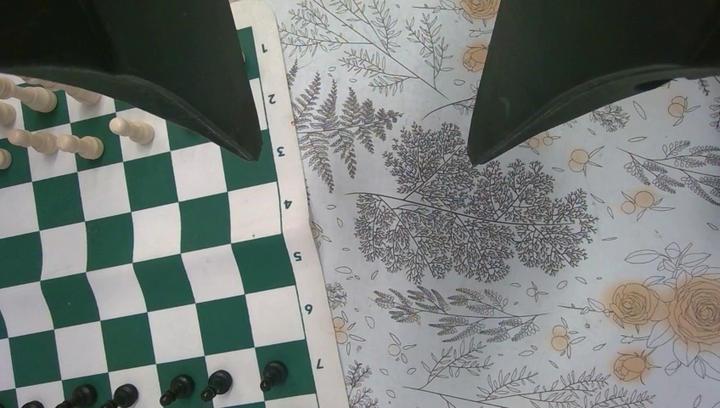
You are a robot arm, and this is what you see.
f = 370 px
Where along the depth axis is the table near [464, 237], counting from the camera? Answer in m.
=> 0.241 meters
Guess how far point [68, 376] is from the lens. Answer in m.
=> 0.262 meters
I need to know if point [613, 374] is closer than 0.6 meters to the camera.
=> Yes
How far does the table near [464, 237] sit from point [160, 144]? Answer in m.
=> 0.223 meters
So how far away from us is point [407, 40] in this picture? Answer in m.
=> 0.248 meters
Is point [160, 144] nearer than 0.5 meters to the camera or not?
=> Yes
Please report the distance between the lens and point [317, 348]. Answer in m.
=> 0.247 meters
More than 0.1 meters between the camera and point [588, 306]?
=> Yes
